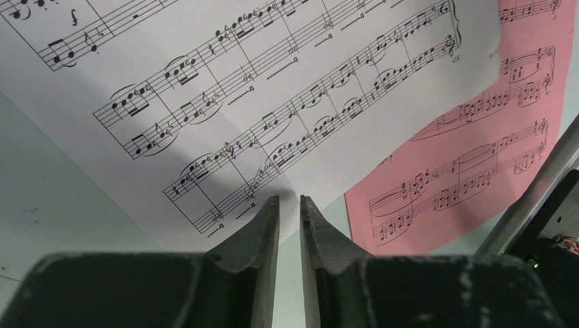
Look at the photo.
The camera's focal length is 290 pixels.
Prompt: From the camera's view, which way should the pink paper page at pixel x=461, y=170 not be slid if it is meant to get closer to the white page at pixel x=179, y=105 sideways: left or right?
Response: Right.

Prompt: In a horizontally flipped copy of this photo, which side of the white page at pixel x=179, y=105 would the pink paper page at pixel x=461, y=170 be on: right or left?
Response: Left.

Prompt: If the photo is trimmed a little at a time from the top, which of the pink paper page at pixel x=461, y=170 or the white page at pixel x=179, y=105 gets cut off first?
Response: The white page.

